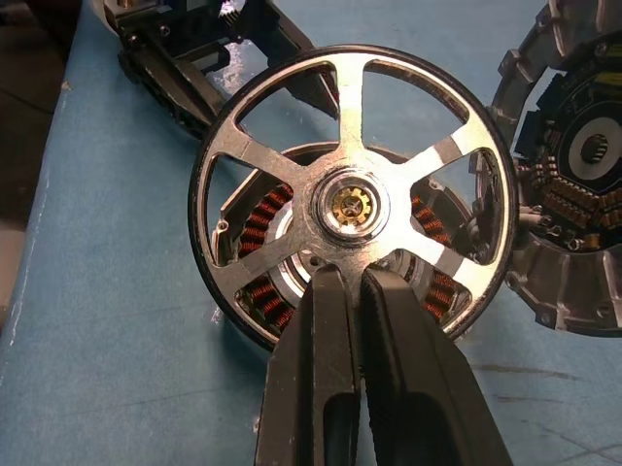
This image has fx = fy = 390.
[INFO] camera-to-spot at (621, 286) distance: 85 millimeters
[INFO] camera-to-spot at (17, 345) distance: 129 millimeters
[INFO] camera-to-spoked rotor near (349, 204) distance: 96 millimeters
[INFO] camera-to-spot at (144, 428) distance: 119 millimeters
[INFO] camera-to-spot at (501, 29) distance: 258 millimeters
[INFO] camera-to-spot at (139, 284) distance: 143 millimeters
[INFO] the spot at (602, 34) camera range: 95 millimeters
